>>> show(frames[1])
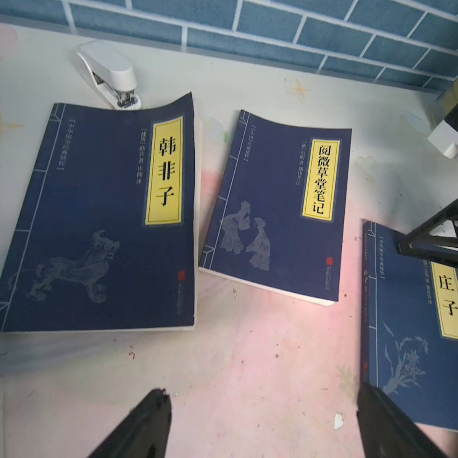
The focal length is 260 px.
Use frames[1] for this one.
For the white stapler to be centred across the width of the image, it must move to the right.
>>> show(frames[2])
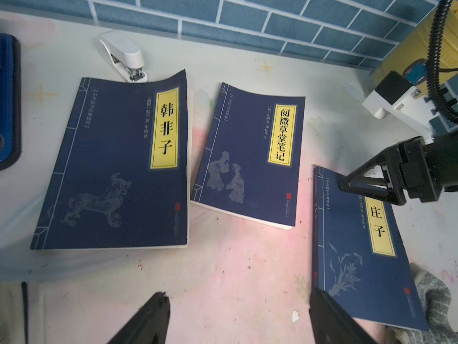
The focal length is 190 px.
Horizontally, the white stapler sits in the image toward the left.
